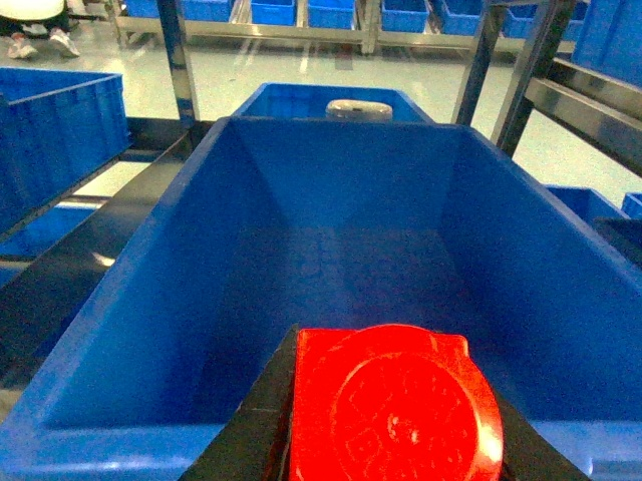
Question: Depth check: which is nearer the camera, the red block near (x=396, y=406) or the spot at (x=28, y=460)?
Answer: the red block near (x=396, y=406)

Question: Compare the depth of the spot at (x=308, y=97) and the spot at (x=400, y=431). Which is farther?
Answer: the spot at (x=308, y=97)

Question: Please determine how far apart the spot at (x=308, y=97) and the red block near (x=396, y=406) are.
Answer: 98.1 cm

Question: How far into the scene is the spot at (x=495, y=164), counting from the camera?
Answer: 46.7 cm

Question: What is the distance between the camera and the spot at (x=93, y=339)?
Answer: 20.1 cm

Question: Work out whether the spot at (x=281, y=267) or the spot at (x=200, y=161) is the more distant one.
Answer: the spot at (x=281, y=267)

